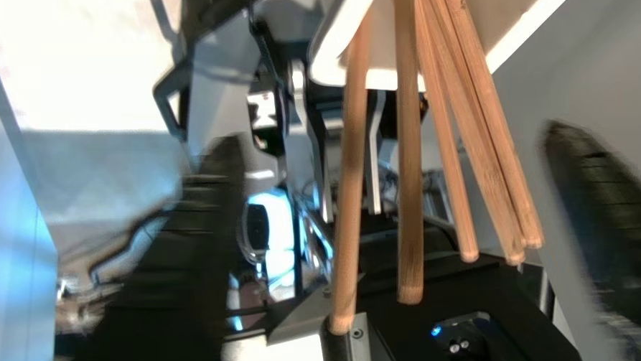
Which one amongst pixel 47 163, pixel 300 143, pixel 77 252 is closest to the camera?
pixel 300 143

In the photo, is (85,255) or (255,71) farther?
(85,255)

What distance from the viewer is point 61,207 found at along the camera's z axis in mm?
1340

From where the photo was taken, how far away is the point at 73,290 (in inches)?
74.25

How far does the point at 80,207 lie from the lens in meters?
1.36

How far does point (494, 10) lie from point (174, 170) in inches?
47.88

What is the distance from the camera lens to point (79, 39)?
856 mm

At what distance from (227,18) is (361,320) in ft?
1.33

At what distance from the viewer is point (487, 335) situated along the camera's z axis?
1.388 feet

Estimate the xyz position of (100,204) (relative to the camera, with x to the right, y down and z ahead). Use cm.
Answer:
(-61.5, 6.6, 136.8)

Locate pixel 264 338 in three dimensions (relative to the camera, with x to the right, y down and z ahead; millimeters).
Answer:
(-50, 144, 435)

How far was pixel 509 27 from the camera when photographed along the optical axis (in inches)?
6.75

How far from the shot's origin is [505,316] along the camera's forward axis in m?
0.41

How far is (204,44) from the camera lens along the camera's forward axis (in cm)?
63.9

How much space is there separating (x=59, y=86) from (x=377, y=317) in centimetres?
82.2

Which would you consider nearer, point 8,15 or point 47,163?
point 8,15

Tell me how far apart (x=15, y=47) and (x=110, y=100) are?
20.1cm
